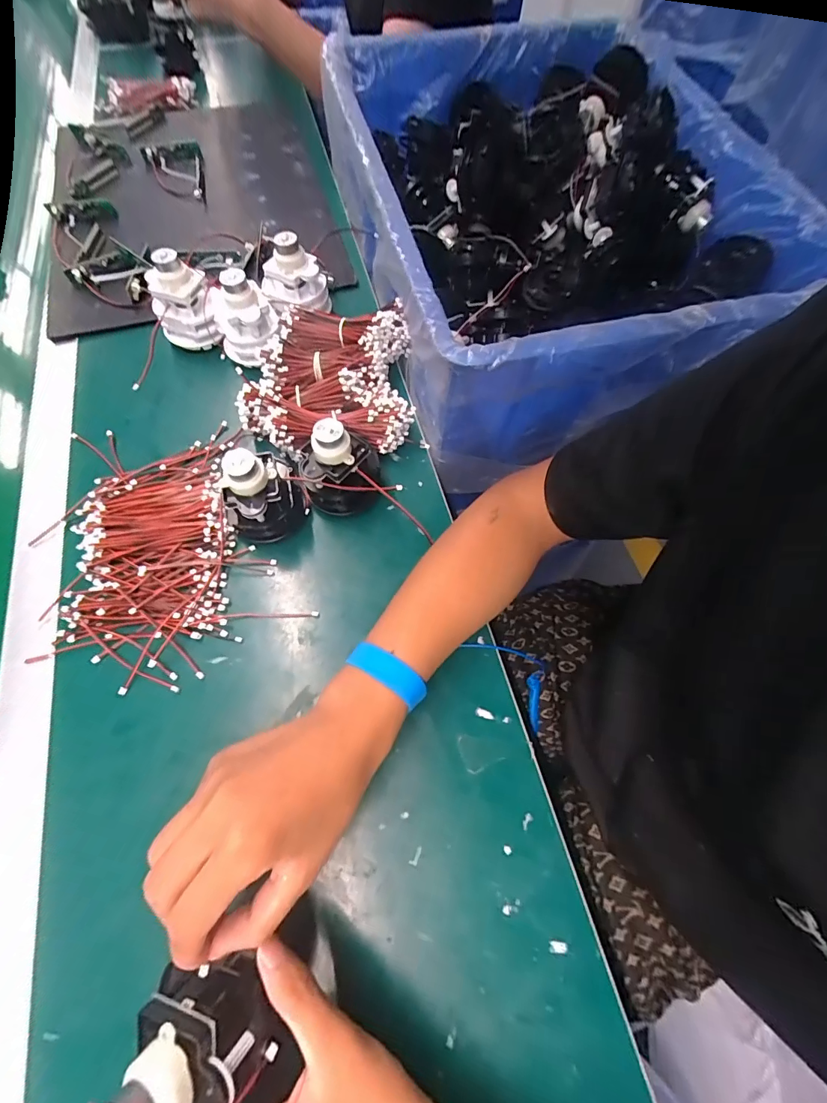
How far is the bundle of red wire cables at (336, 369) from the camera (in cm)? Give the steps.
Endpoints: (237, 407), (412, 407)
Real size ≈ 17.9 cm
Size in pixels = 412 - 237 = 175 px
Focal length ≈ 430 px
Depth = focal length * real size / size in pixels = 430 * 17.9 / 175 = 44.0 cm
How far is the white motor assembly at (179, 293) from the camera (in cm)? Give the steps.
Endpoints: (165, 247), (196, 352)
Real size ≈ 11.4 cm
Size in pixels = sqrt((196 - 165)^2 + (352 - 247)^2) = 109 px
Depth = focal length * real size / size in pixels = 430 * 11.4 / 109 = 45.0 cm
